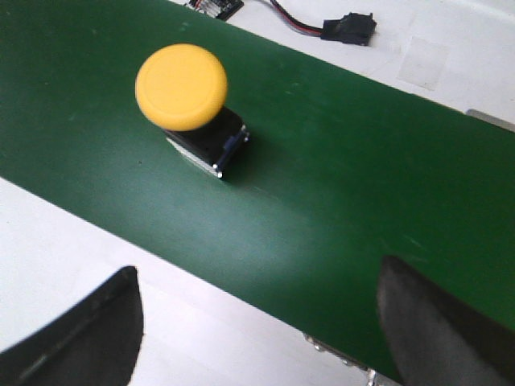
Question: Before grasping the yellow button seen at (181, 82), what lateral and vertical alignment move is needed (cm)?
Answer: 3.2 centimetres left / 5.4 centimetres up

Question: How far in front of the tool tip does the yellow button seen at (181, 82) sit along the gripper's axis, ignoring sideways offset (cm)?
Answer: 6.1 centimetres

